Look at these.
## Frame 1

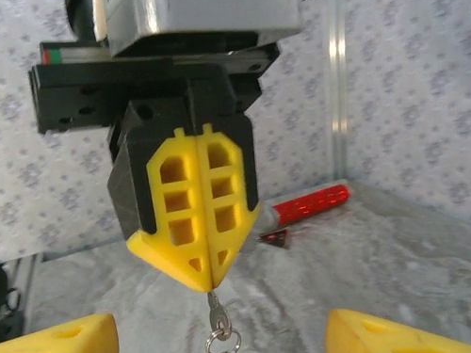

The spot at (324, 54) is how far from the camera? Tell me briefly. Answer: Its depth is about 88.9 centimetres.
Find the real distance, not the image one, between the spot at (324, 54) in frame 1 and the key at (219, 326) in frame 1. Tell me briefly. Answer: Just about 84.8 centimetres.
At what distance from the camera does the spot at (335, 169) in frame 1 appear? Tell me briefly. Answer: I'd say 96.7 centimetres.
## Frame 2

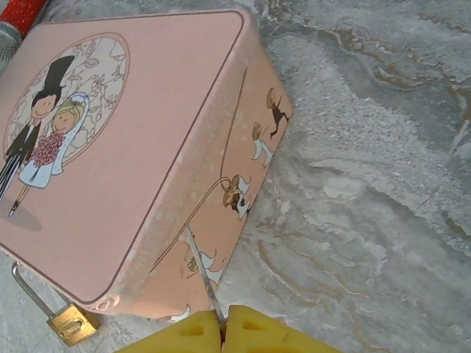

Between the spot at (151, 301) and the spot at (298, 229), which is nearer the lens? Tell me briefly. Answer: The spot at (151, 301), it seems.
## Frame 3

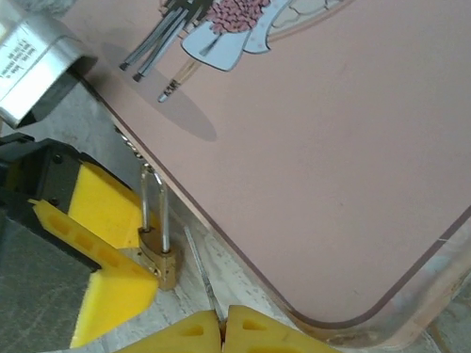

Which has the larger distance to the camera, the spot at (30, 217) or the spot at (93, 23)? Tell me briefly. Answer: Probably the spot at (93, 23).
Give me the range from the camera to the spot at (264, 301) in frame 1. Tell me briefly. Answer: 50.4 centimetres or so.
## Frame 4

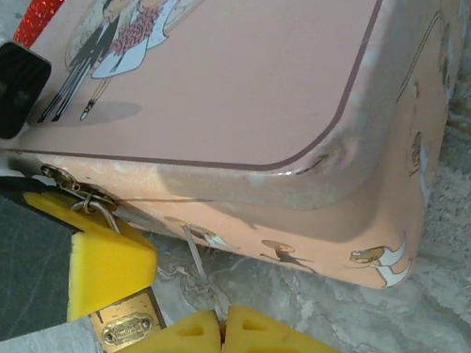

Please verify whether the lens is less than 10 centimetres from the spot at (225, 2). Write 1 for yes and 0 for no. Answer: 0
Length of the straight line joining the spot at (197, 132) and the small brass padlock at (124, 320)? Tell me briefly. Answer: I'd say 10.0 centimetres.
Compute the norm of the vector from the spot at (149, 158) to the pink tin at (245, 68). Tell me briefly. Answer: It's about 3.8 centimetres.
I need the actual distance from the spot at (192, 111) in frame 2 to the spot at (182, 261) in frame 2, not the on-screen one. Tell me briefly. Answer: The distance is about 8.0 centimetres.
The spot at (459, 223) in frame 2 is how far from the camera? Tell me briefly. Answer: About 19.2 centimetres.
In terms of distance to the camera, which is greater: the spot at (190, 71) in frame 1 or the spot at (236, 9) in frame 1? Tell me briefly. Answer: the spot at (190, 71) in frame 1
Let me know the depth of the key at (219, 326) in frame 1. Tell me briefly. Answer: Its depth is about 14.6 centimetres.
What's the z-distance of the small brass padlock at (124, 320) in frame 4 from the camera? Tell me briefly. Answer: Close to 15.6 centimetres.
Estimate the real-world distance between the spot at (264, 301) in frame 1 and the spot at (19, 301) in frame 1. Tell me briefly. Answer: approx 38.1 centimetres
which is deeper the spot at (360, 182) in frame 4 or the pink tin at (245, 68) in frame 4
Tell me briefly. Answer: The pink tin at (245, 68) in frame 4 is the more distant one.
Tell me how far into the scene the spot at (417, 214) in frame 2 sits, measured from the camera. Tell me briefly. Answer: Roughly 20.3 centimetres.
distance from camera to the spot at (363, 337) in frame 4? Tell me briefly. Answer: The camera is 15.6 centimetres from the spot at (363, 337) in frame 4.
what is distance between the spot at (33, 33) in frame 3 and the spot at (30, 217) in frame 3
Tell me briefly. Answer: Around 7.1 centimetres.
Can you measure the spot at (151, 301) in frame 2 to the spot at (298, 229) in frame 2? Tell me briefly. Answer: Around 9.9 centimetres, point to point.
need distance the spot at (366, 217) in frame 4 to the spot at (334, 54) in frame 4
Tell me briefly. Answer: 4.3 centimetres or so.
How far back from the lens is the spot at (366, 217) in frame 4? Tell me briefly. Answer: 10.0 centimetres, roughly.
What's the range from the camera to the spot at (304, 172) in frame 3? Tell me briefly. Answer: The spot at (304, 172) in frame 3 sits about 12.9 centimetres away.
